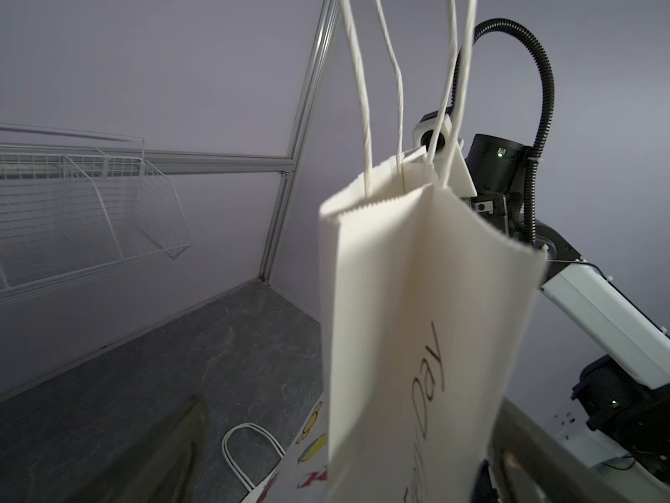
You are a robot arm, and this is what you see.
Pick the farther one: the point at (648, 372) or the point at (278, 360).
a) the point at (278, 360)
b) the point at (648, 372)
a
camera to the point at (427, 29) distance pls
a) 151 mm
b) 310 mm
c) 637 mm
c
Need depth of the point at (143, 205) from the camera.
a) 1004 mm
b) 3529 mm
c) 1882 mm
d) 536 mm
d
does the point at (627, 436) exceed 200 mm in distance from the camera
a) No
b) Yes
b
Estimate the camera's range to the point at (655, 94).
a) 494 mm
b) 1781 mm
c) 938 mm
a
